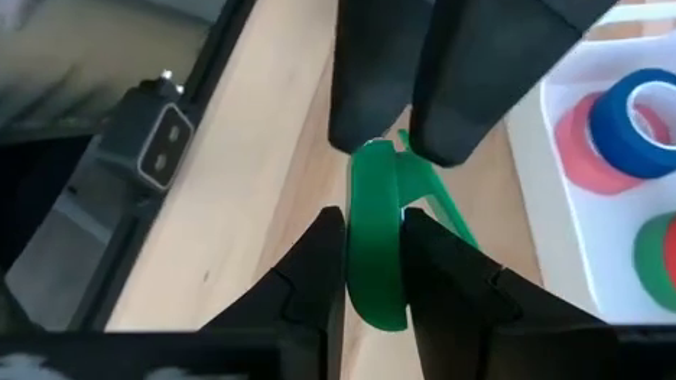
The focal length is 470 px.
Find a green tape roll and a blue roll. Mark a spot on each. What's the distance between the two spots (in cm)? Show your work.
Green tape roll: pixel (649, 239), depth ≈ 27.4 cm
Blue roll: pixel (646, 158), depth ≈ 25.5 cm
Difference in the image plane ≈ 5.0 cm
Depth difference = 27.4 − 25.5 = 1.9 cm
Straight-line distance = √(difference in the image plane² + depth difference²) = √(5.0² + 1.9²) = 5.3 cm
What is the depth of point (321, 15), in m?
0.336
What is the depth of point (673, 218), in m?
0.266
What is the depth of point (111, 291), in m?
0.268
